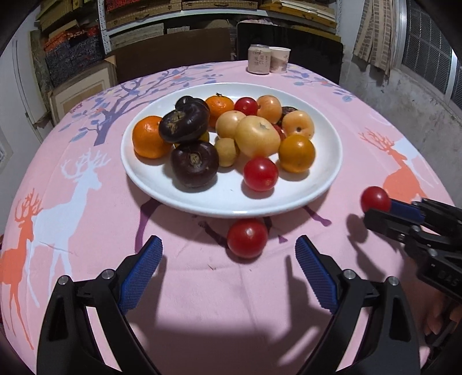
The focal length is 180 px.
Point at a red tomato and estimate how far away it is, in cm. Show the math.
Pixel: (247, 236)
Edge pixels: (229, 229), (264, 246)
Apparent size = sqrt((264 - 229)^2 + (246 - 229)^2) = 39 px
Real size: about 2.7 cm
Depth = focal length * real size / apparent size = 180 * 2.7 / 39 = 12.5 cm
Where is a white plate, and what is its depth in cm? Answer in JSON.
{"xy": [225, 198], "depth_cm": 15.4}
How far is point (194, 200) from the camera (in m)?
0.148
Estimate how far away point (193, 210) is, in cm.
11.4
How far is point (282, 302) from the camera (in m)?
0.107
